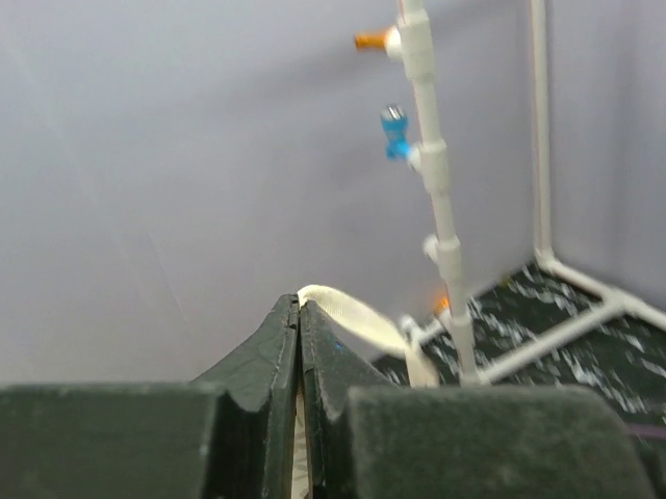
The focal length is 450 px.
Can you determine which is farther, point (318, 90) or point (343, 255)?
point (343, 255)

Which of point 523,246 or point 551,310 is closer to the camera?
point 551,310

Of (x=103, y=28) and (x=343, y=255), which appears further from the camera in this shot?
(x=343, y=255)

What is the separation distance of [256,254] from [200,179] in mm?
158

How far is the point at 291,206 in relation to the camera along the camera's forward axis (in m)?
0.746

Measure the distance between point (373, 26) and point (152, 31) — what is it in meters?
0.336

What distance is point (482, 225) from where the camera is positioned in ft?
3.224

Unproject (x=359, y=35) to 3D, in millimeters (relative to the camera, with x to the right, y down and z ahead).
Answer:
(40, -327, 693)

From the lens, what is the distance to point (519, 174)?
973mm

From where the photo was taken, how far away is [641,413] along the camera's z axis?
0.724 m

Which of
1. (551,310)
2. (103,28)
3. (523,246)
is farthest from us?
(523,246)

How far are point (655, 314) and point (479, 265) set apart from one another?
1.074 ft

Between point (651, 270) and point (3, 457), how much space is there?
3.436 ft

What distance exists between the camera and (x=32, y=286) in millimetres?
591

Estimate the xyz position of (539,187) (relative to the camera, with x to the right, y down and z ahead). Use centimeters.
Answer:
(43.7, -13.1, 98.1)

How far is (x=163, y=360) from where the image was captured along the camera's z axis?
0.722 metres

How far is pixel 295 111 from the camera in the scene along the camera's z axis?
2.276 feet

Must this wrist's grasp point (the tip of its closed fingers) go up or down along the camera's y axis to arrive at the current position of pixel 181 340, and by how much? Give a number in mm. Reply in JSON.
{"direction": "down", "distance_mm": 131}

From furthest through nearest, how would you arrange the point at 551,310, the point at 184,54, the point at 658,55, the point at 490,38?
the point at 551,310
the point at 490,38
the point at 658,55
the point at 184,54

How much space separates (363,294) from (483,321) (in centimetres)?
27.9

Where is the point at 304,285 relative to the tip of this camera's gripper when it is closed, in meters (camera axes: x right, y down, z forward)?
(-0.041, 0.045, 0.663)

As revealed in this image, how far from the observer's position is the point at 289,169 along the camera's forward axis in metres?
0.723

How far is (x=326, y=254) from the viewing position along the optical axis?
811mm

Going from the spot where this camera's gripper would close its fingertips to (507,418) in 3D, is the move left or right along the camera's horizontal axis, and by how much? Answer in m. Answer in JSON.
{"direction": "right", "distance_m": 0.024}

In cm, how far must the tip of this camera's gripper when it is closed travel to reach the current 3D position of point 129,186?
54.8

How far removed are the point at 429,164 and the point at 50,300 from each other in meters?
0.553

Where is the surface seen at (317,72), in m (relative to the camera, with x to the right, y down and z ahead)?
(-0.024, -0.271, 0.689)
